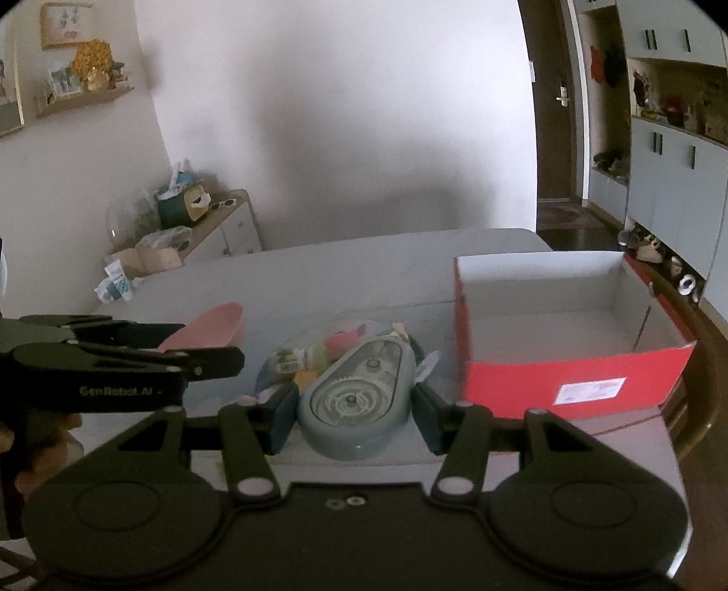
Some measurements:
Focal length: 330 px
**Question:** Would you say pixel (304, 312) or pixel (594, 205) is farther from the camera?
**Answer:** pixel (594, 205)

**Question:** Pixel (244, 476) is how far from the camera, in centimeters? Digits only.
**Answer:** 6.0

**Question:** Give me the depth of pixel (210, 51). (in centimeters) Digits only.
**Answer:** 89.8

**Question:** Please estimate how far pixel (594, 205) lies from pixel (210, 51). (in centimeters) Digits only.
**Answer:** 273.2

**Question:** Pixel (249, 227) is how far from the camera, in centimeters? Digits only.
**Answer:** 125.2

